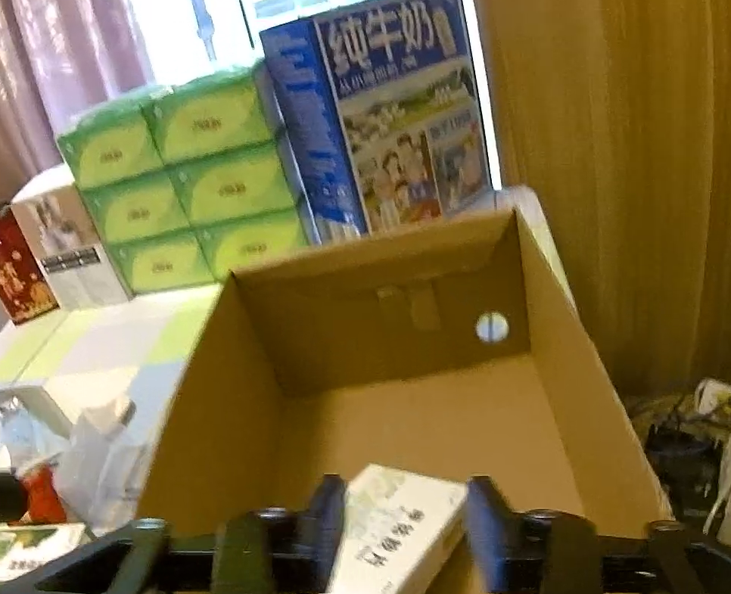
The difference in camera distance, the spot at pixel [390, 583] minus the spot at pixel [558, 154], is -43.2 centimeters.
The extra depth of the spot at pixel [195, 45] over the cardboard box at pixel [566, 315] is 132.2 centimeters.
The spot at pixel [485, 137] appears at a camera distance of 69.9 centimeters.
